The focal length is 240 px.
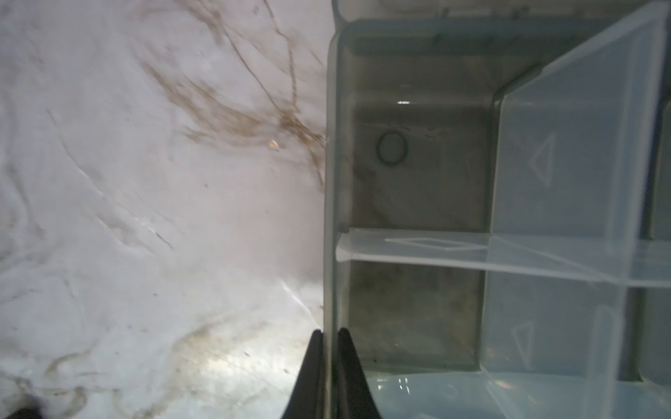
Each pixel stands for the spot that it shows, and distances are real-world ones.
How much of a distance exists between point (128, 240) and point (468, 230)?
180 mm

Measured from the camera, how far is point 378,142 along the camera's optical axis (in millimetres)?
118

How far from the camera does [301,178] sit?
0.123 metres

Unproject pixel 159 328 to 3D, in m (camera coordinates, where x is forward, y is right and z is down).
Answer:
(0.131, -0.095, 0.063)

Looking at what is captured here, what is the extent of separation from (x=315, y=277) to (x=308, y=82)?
9.5 centimetres

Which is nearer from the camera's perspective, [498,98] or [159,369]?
[498,98]

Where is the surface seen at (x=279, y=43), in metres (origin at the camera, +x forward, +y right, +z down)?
(0.121, -0.027, -0.078)

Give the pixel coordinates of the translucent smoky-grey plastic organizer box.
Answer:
(332, 174)

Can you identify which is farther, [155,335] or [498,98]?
[155,335]

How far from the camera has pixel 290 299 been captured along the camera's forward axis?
126 mm

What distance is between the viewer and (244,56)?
0.400 ft

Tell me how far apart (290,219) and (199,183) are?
0.052 metres

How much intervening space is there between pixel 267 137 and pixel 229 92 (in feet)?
0.098

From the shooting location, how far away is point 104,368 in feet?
0.439

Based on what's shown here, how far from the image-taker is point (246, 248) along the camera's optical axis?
0.414 ft

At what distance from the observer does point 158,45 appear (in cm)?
12.5

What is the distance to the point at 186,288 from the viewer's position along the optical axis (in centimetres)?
12.9
